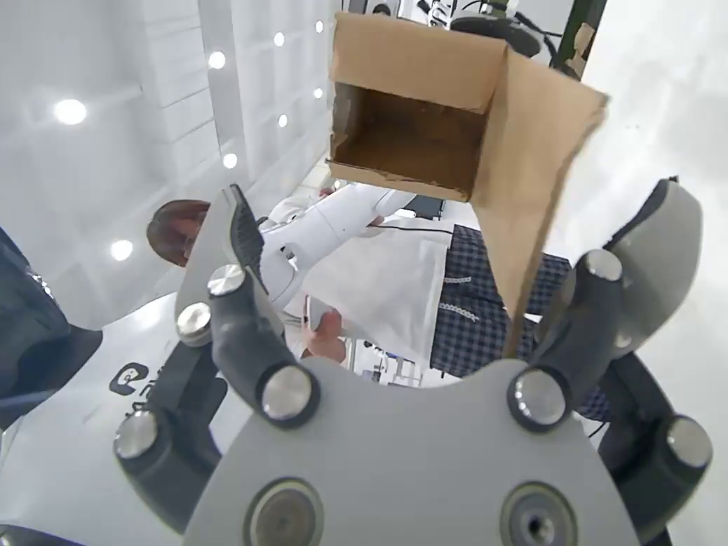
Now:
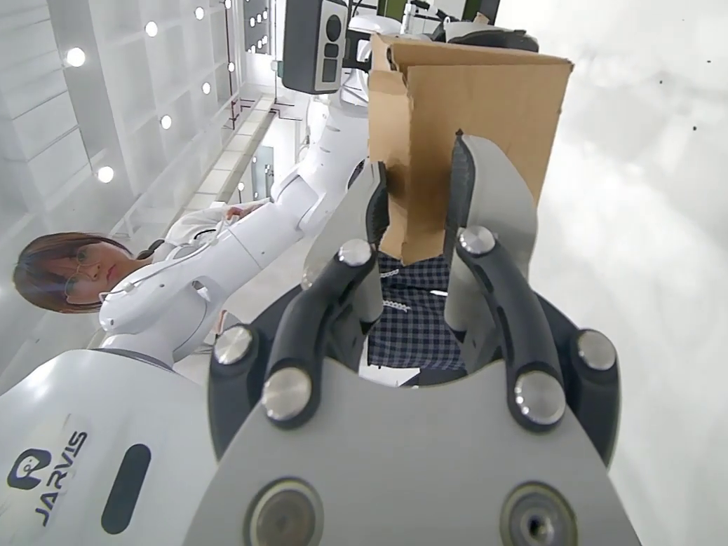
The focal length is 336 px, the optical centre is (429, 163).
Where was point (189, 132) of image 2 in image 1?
[300, 131]
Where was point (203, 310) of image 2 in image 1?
[291, 275]
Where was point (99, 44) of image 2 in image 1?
[237, 50]
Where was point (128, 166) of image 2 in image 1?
[249, 155]
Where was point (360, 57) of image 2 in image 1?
hidden
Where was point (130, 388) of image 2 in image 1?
hidden
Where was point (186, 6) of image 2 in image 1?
[309, 20]
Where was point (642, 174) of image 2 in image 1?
out of view
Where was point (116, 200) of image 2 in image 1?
[237, 182]
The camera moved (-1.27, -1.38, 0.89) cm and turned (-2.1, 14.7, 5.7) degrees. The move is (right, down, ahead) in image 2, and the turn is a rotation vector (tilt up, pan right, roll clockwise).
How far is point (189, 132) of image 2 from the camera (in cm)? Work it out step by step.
In image 1: (300, 131)
Lens distortion: small
Without the rotation = (300, 131) rotated by (2.1, -14.7, -5.7) degrees = (183, 132)
Disparity in x = 183 - 189 = -6 px, too small to triangulate
Estimated depth: about 519.4 cm
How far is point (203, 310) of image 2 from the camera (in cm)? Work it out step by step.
In image 1: (291, 275)
Lens distortion: too large to triangulate
Estimated depth: about 47.7 cm
